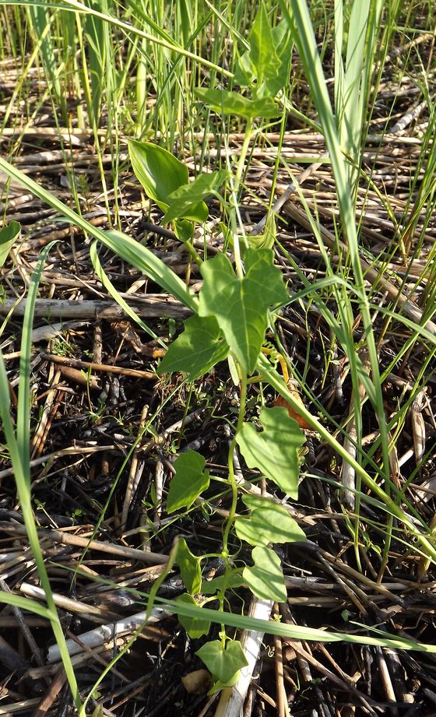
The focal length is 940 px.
- The green leaf at (242, 301) or point (297, 608), which one's closer?
= green leaf at (242, 301)
- Estimate depth: the pale dry stick at (92, 544). I need it in meters.
= 0.714
- depth of the vine stem at (233, 501)
I need it in meters.
= 0.630
- the depth at point (113, 474)? I need it in meters.
= 0.777
- What's the spatial distance between the green leaf at (242, 301) and the vine stem at (233, 501)? I need it in meters.
= 0.156
